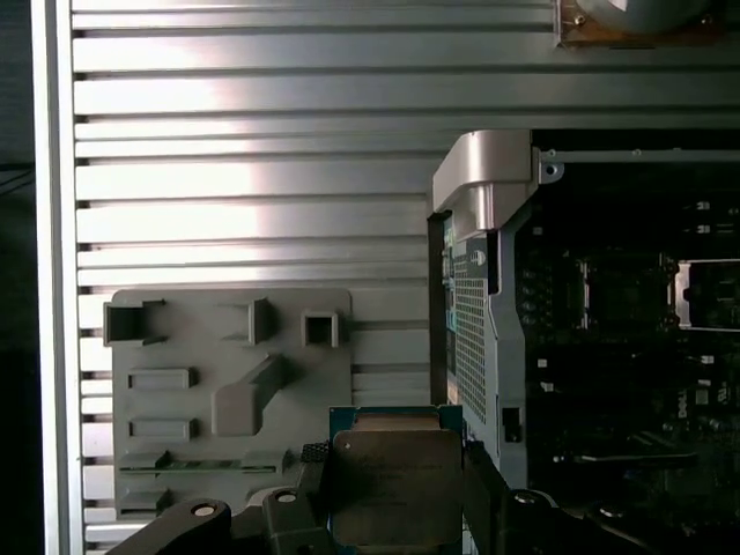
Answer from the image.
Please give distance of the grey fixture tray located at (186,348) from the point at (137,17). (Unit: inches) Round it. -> Close to 12 in.
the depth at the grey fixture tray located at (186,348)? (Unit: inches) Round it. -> It's 16 in away.
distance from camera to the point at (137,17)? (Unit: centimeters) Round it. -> Somewhere near 43 cm.
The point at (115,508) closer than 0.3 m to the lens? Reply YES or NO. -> NO.
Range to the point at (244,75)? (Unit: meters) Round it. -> Roughly 0.43 m.
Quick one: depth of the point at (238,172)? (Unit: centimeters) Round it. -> That's 43 cm.
